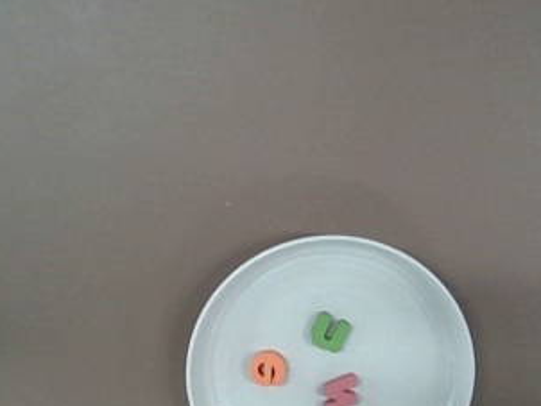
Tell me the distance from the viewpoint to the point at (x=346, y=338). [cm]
Approximately 48.1 cm.
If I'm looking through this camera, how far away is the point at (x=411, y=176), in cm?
It's roughly 47.5 cm from the lens.
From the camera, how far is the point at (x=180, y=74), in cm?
Looks like 47.6 cm.
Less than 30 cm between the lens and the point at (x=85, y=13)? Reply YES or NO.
NO.
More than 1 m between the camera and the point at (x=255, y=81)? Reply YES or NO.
NO.
